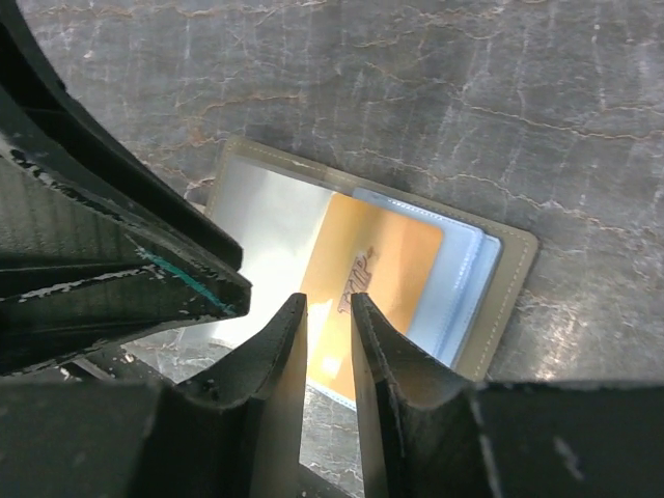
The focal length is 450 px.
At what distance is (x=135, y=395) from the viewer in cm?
3.4

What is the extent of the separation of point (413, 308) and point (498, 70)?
111 mm

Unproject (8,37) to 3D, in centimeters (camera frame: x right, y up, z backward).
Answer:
(-8.4, 5.5, -11.6)

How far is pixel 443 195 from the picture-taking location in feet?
0.67

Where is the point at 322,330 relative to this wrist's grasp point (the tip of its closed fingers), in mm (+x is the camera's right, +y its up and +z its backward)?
(-4, -21, -61)

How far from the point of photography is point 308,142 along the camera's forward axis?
22.8 cm

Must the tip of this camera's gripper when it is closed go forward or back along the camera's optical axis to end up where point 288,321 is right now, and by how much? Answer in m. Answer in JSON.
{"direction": "back", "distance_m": 0.036}

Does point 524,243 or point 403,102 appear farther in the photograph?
point 403,102

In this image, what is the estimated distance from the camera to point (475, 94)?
0.650 feet

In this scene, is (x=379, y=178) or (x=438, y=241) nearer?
(x=438, y=241)

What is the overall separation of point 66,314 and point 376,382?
0.332ft

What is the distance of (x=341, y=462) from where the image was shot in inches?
8.60

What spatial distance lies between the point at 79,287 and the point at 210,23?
0.619ft

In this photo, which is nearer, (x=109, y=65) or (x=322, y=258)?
(x=322, y=258)

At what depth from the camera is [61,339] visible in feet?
0.43

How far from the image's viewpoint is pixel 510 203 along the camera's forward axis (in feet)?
0.63

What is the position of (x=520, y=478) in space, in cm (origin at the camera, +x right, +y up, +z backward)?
(1.3, -1.5, -3.0)

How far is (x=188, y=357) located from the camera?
0.834ft

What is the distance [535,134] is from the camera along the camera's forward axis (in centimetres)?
18.9

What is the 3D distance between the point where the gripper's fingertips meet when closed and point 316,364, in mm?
71

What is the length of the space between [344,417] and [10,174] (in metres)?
0.17

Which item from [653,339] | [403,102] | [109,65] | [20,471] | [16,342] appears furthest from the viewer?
[109,65]

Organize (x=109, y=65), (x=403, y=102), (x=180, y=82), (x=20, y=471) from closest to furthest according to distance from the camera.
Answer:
1. (x=20, y=471)
2. (x=403, y=102)
3. (x=180, y=82)
4. (x=109, y=65)

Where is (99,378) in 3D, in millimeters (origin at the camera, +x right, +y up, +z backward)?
(-149, -83, -285)

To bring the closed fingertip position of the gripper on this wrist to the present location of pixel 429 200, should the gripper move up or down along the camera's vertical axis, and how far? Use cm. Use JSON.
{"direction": "up", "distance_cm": 4.0}

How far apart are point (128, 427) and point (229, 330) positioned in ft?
0.71

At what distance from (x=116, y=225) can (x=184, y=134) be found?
0.495 feet
